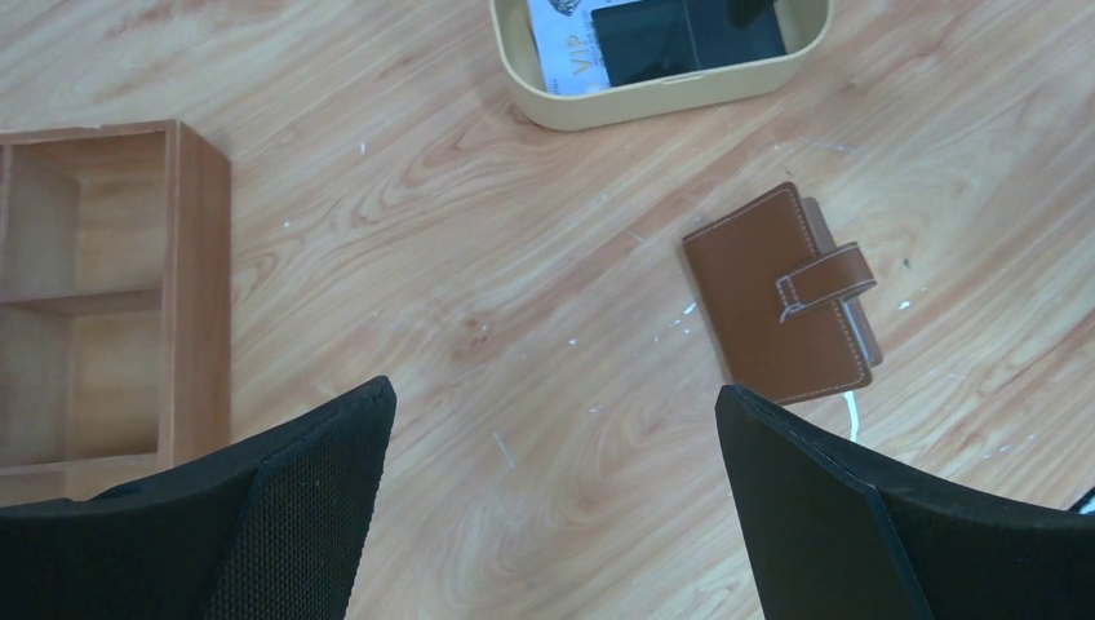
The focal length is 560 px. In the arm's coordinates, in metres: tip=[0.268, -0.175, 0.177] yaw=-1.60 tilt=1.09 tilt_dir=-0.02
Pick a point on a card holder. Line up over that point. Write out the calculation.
Card holder: pixel (781, 283)
Where the gripper would land: (561, 413)
Offset right in the image ~ 0.110 m
Offset up in the image ~ 0.063 m
Image right, in the arm's axes = (cos(yaw), sin(yaw)) = (cos(-1.60), sin(-1.60)) = (-0.029, -1.000)
Image up, in the arm's axes = (-sin(yaw), cos(yaw)) = (1.000, -0.029)
Move = offset right * image right + offset up * image up = 0.110 * (-0.029, -1.000) + 0.063 * (1.000, -0.029) = (0.060, -0.112) m
Target = tip + move = (0.268, -0.175) + (0.060, -0.112) = (0.328, -0.287) m
Distance to move = sqrt(0.060**2 + (-0.112)**2) = 0.127 m
Lined up before moving (within 0.02 m)? 0.127 >= 0.02, so no
